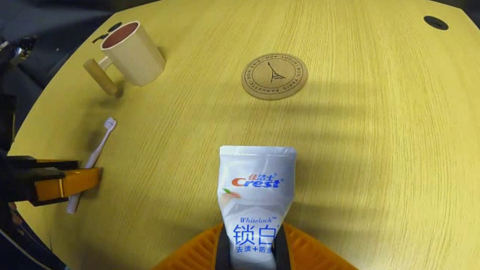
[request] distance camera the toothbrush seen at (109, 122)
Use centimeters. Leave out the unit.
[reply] 32.2
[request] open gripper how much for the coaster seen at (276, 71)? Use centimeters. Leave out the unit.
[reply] 9.3
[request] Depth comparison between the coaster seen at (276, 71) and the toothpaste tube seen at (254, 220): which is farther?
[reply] coaster
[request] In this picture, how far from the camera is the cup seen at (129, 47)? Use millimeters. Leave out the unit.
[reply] 294
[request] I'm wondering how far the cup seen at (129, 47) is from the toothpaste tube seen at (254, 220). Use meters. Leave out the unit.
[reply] 0.317
